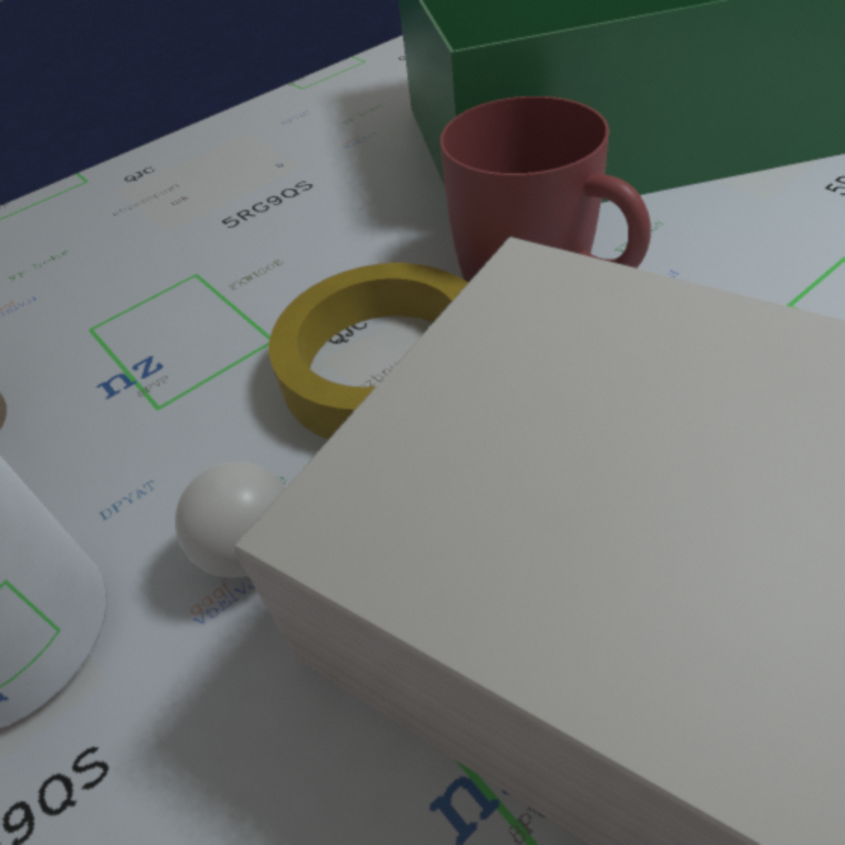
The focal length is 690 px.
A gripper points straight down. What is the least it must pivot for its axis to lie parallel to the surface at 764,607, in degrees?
90
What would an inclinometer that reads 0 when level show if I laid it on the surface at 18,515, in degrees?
90
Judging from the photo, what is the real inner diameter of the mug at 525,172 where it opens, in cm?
8
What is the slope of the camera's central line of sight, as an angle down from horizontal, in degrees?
47
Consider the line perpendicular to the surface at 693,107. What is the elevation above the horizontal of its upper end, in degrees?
0
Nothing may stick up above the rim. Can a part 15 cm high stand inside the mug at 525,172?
Nope
